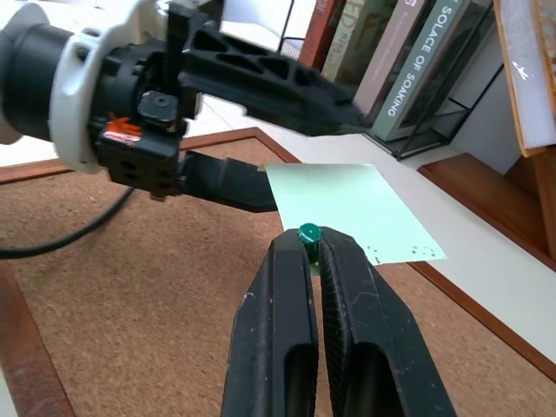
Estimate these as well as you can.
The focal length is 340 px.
* **the point at (371, 235) depth (m):** 0.13
* **farther of the point at (534, 330) and the green pushpin near (308, 234):** point at (534, 330)
* **the point at (503, 388) depth from viewpoint (m):** 0.23
